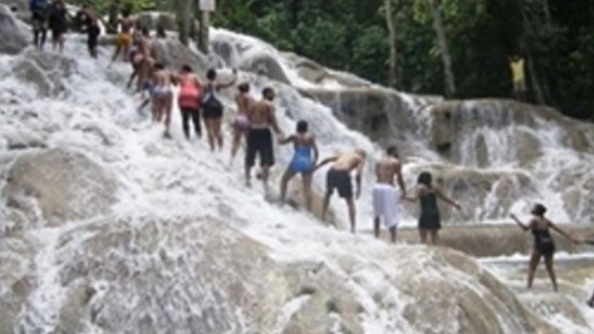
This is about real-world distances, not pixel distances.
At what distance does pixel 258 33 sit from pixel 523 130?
14.1 m

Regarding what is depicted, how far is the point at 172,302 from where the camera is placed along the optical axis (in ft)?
28.2

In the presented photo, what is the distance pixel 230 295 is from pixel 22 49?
38.1 feet

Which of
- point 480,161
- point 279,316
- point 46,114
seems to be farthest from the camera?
point 480,161

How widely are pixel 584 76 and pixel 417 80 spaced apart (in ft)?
22.7

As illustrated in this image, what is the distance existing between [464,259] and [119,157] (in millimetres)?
5625

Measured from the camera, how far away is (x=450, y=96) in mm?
27177

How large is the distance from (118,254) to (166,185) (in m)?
3.56

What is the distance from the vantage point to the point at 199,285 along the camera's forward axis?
8.71m

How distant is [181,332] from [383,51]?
25.3 meters

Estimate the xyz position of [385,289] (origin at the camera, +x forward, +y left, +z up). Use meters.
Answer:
(8.55, -0.79, -1.10)

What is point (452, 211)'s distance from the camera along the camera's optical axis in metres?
17.9

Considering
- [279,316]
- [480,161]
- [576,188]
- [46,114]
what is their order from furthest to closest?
[480,161] > [576,188] > [46,114] > [279,316]

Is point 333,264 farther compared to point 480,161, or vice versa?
point 480,161

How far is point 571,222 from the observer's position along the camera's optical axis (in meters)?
18.1

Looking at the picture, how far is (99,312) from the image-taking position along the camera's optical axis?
849 cm

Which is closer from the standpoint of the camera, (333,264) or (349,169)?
(333,264)

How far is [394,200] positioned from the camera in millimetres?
12546

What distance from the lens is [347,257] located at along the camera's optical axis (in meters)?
9.12

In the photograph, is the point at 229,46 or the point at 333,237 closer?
the point at 333,237

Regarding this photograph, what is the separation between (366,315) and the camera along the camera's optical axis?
8156mm

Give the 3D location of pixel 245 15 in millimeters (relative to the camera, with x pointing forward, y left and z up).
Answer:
(33564, 1793, 5286)

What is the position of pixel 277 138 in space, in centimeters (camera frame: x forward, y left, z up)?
(1716, 35, 50)
